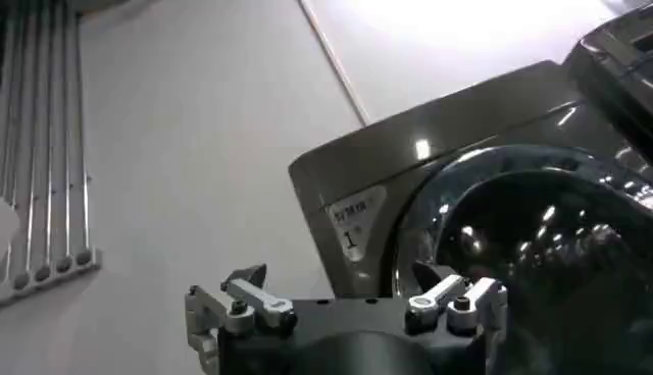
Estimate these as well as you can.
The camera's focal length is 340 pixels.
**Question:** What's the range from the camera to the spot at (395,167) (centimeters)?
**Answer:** 68.3 centimeters

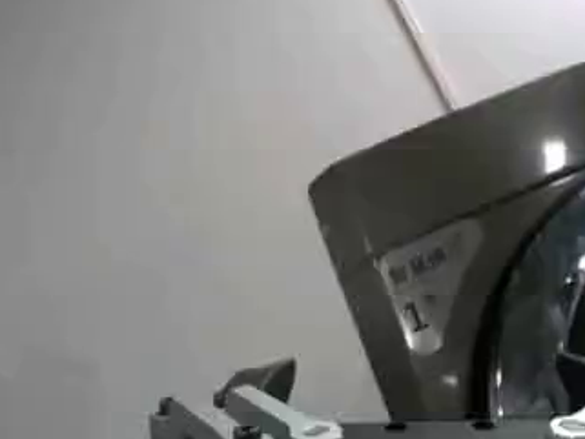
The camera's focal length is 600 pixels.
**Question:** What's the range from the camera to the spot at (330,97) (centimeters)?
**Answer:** 169.6 centimeters

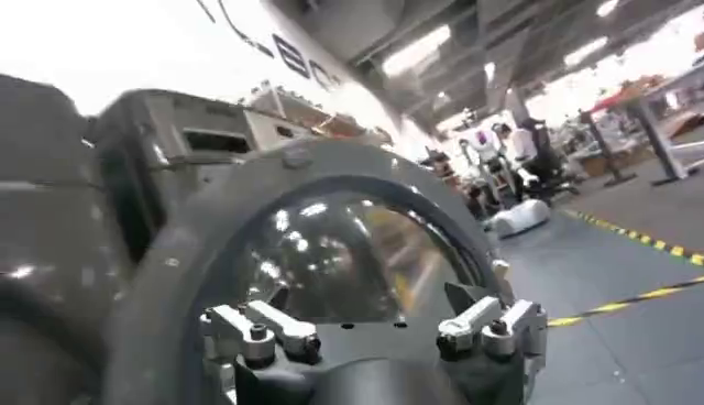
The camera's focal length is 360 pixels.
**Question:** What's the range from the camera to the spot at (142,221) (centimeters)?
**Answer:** 47.4 centimeters

